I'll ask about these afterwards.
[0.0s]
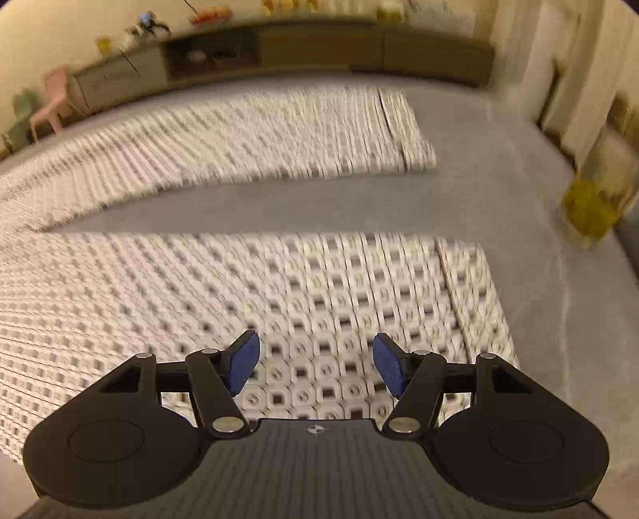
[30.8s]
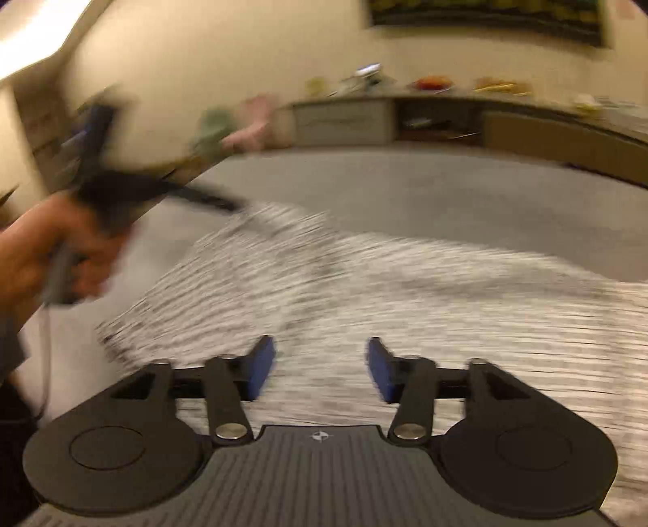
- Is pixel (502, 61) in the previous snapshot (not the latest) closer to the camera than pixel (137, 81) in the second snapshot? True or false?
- True
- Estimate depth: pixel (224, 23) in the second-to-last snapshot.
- Around 1.033 m
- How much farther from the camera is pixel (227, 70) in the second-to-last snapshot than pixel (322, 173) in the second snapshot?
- 0.634 m
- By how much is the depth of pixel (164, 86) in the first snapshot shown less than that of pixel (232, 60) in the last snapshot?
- 0.608 m
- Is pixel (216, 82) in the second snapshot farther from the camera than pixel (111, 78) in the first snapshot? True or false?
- True
